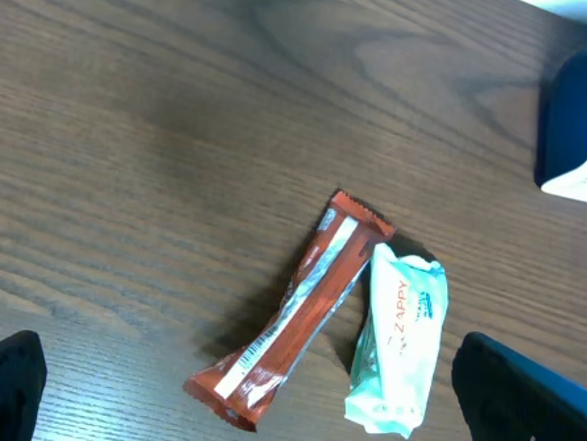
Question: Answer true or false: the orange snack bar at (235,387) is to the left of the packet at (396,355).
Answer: true

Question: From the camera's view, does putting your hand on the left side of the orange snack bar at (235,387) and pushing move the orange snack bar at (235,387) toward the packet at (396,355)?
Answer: yes

